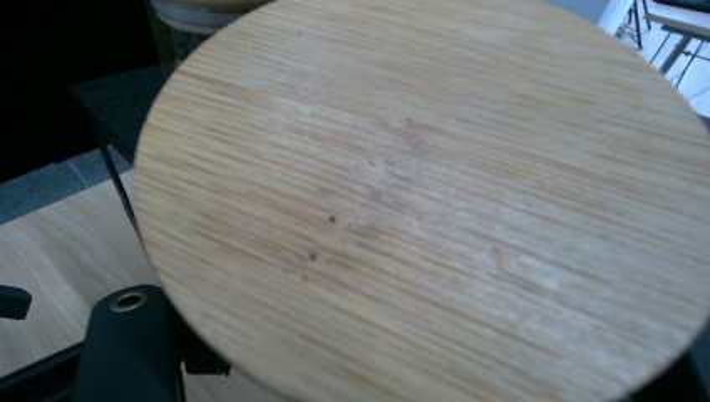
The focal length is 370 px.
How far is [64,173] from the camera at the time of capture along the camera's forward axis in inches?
48.34

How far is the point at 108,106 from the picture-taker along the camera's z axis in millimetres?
236

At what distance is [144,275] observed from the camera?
34.5 centimetres

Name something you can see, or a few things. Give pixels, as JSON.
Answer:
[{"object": "round wooden lid", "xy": [426, 201]}]

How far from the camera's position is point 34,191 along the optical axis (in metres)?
1.16

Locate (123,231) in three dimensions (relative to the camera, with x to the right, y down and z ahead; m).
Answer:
(-0.243, 0.033, 0.381)

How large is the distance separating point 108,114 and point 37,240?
0.758 ft

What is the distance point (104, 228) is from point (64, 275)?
60 millimetres

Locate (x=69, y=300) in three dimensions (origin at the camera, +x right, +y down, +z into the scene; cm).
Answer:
(-25.1, 8.8, 31.9)

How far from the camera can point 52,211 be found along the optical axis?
0.39 m

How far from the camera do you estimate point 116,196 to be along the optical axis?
41.7cm

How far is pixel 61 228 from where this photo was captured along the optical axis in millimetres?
375

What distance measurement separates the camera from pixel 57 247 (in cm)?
35.9
